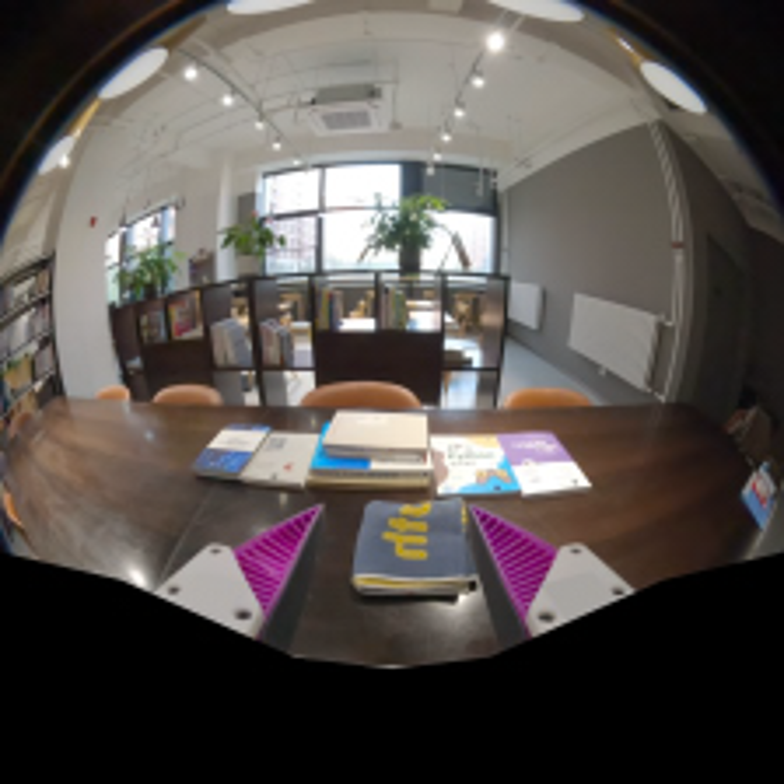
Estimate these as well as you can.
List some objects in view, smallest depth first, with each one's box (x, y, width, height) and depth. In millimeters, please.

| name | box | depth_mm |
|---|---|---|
| dark gray book | [354, 497, 122, 98] | 438 |
| blue book | [312, 424, 122, 56] | 626 |
| stack of books | [308, 410, 126, 80] | 638 |
| white and purple book | [497, 430, 95, 67] | 665 |
| light gray book | [322, 410, 108, 52] | 668 |
| blue book | [192, 424, 78, 56] | 679 |
| light gray book | [238, 430, 80, 60] | 685 |
| orange chair | [504, 388, 88, 22] | 1044 |
| orange chair | [301, 382, 119, 28] | 1047 |
| orange chair | [154, 385, 70, 21] | 1049 |
| green potted plant | [360, 192, 88, 81] | 1533 |
| green potted plant | [217, 214, 70, 62] | 1690 |
| dark wooden bookshelf | [108, 270, 400, 136] | 1717 |
| white radiator | [567, 294, 95, 98] | 2327 |
| white radiator | [508, 280, 34, 49] | 4514 |

